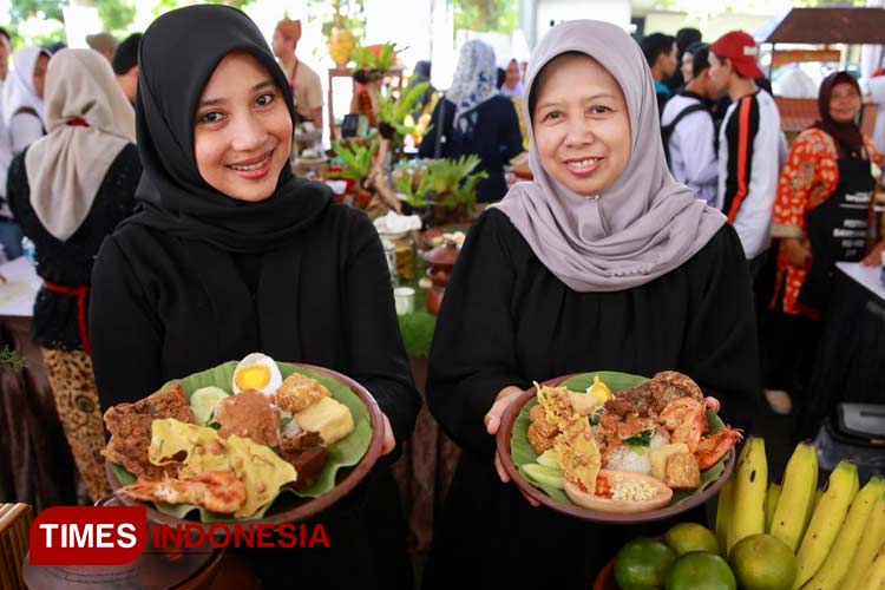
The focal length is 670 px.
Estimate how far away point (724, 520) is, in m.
1.23
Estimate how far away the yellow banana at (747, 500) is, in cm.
119.8
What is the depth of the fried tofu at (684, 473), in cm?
108.6
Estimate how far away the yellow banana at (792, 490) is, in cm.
118.6
